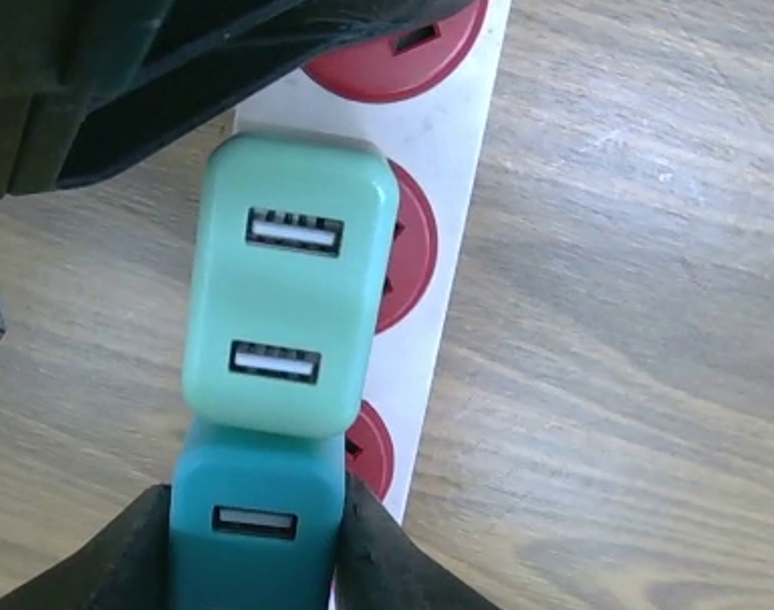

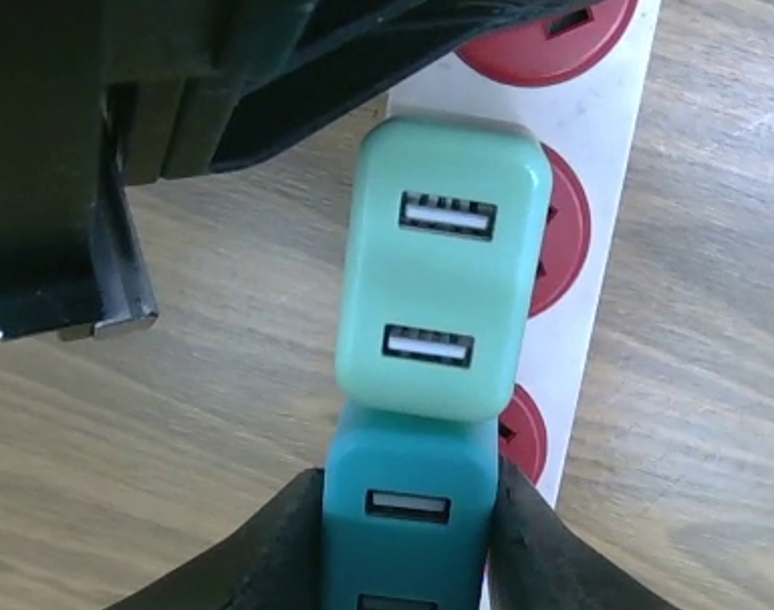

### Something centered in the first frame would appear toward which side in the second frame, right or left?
right

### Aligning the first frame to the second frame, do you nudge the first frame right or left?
right

